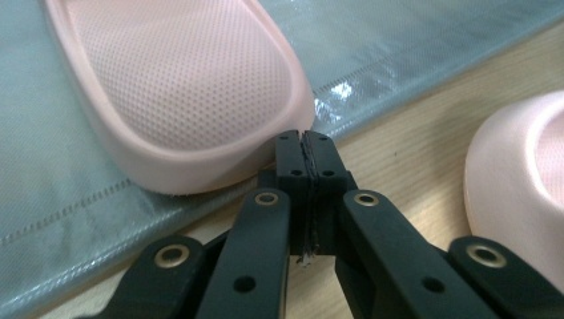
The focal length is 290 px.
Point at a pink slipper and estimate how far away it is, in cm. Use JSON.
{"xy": [180, 93], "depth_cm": 10.5}
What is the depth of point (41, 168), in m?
0.119
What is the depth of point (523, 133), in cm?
10.0
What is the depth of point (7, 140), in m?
0.124
